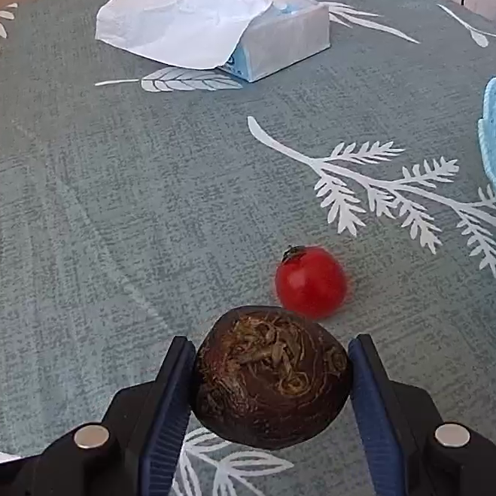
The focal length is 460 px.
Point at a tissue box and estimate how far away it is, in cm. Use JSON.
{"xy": [254, 31], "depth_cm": 29.2}
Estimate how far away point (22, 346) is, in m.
0.178
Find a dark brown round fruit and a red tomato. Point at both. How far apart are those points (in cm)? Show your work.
Dark brown round fruit: at (272, 375), depth: about 10.3 cm
Red tomato: at (311, 280), depth: about 18.0 cm
Offset across the image: about 2.1 cm
Depth offset = 18.0 - 10.3 = 7.7 cm
Total distance = sqrt(offset across the image^2 + depth offset^2) = sqrt(2.1^2 + 7.7^2) = 8.0 cm
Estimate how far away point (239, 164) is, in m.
0.259
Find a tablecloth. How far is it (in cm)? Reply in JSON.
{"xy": [35, 214], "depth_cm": 23.3}
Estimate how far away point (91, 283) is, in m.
0.203
